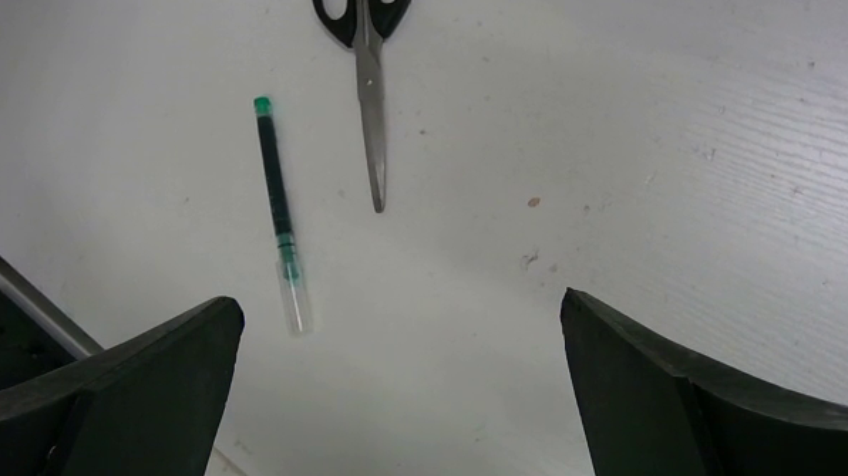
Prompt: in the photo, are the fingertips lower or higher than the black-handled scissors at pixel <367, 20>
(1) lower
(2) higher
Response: 1

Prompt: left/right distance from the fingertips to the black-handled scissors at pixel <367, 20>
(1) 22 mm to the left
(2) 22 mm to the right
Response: 1

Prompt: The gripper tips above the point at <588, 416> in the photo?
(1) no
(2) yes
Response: 2

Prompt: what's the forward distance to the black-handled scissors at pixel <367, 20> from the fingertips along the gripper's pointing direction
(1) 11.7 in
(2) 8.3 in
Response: 2

